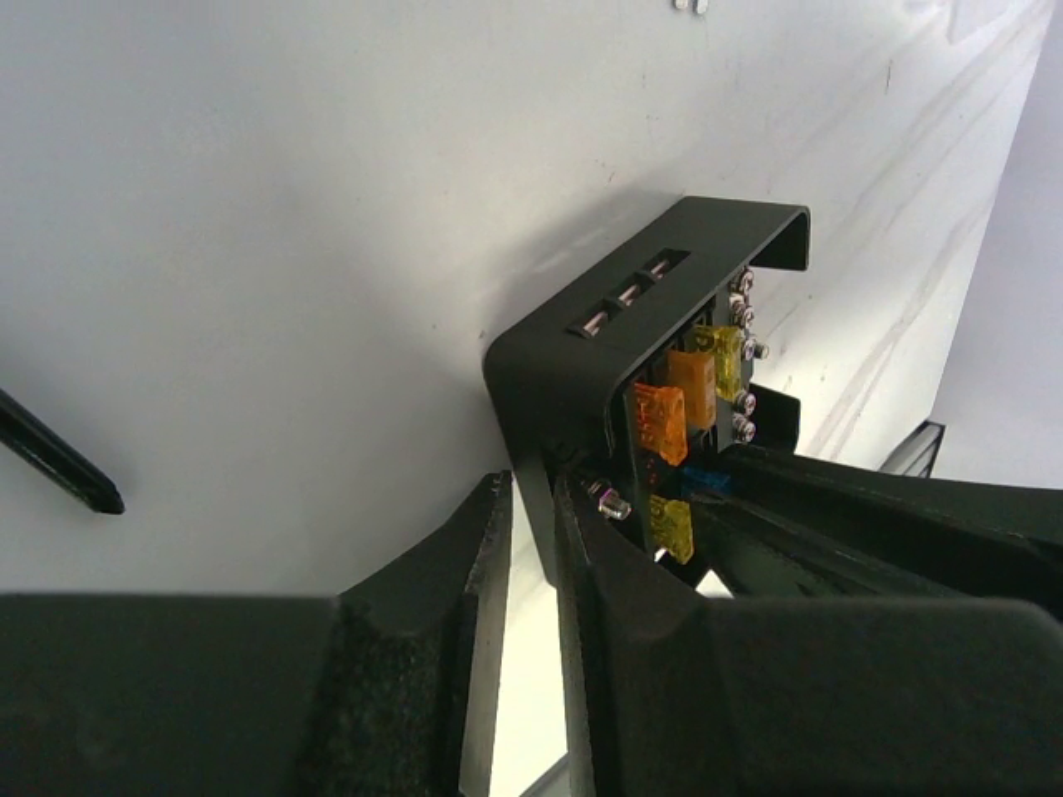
Any idea how wide the small yellow fuse @ (x=670, y=515) is?
My estimate is 1.1 cm.
How far from the small yellow fuse @ (x=670, y=515) is the blue fuse @ (x=695, y=480)?
About 1.3 cm, straight-line.
the depth at the small yellow fuse @ (x=670, y=515)?
Close to 16.1 cm.
